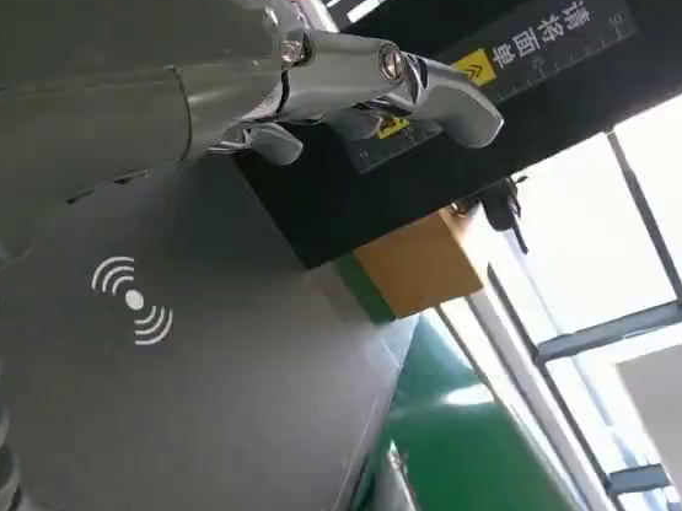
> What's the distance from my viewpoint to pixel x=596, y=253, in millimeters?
about 2289 millimeters
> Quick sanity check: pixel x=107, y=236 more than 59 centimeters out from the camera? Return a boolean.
false
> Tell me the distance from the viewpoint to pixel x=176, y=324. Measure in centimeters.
about 32.5 centimeters
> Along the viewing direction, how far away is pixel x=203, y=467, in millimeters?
about 296 millimeters
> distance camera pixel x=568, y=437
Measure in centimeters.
about 244.8 centimeters
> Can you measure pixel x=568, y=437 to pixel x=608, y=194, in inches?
about 45.9 inches
